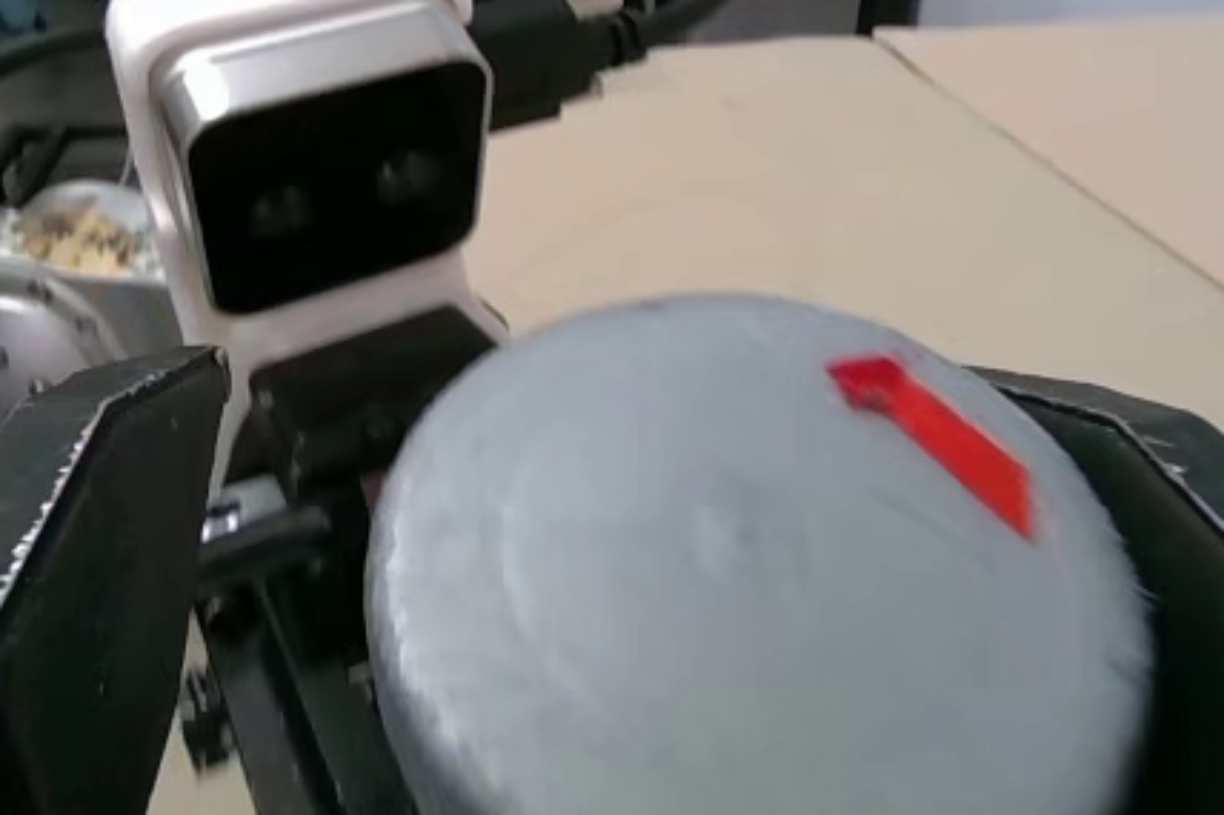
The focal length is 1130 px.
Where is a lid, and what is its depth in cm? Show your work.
Location: (747, 590)
Edges: (388, 492), (1144, 729)
Size in pixels = sqrt((1144 - 388)**2 + (729 - 492)**2) = 792 px
Real size ~ 4.7 cm
Depth = focal length * real size / size in pixels = 1130 * 4.7 / 792 = 6.7 cm
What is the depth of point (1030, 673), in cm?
6.4
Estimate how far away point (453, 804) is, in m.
0.060
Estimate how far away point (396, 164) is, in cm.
15.1
